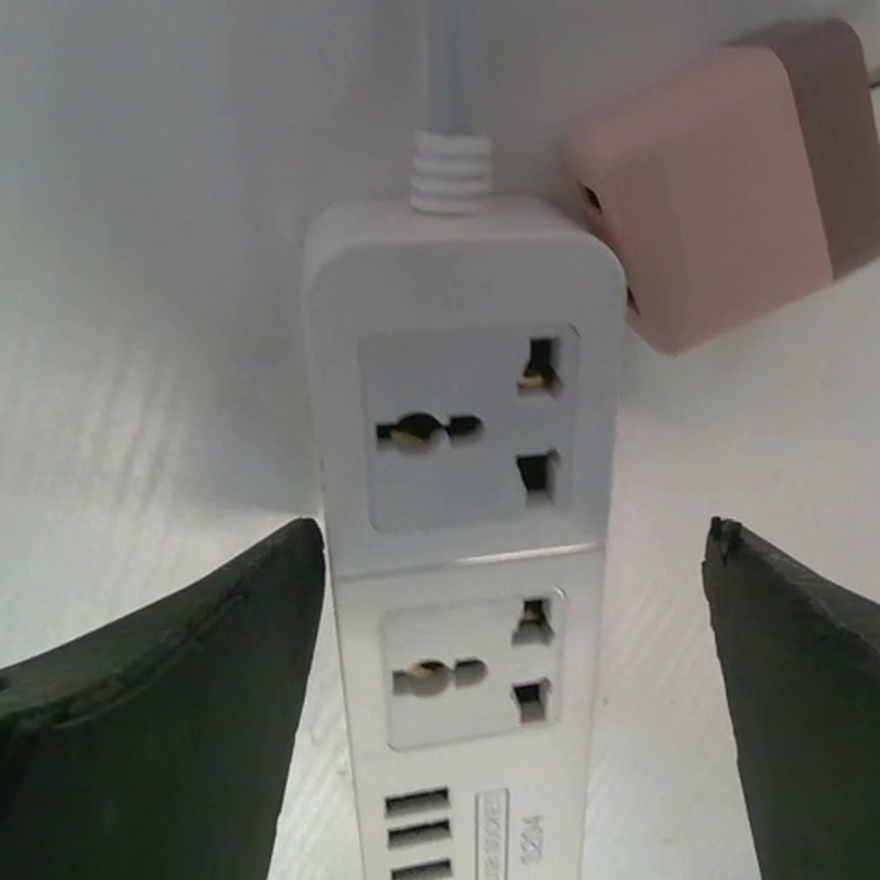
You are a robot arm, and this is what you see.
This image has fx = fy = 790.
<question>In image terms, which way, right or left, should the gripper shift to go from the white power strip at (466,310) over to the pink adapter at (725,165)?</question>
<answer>right</answer>
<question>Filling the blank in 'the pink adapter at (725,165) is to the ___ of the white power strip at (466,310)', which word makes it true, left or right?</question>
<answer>right</answer>
